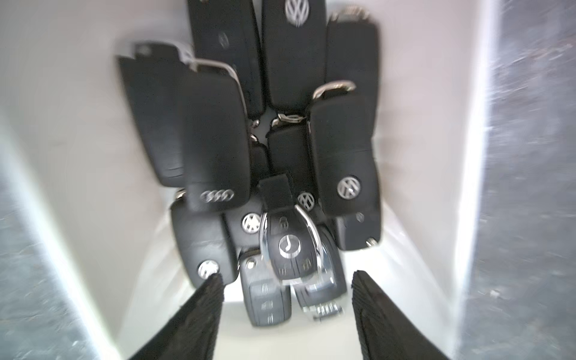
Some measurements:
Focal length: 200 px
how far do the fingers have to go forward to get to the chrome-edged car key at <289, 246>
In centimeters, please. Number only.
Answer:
3.0
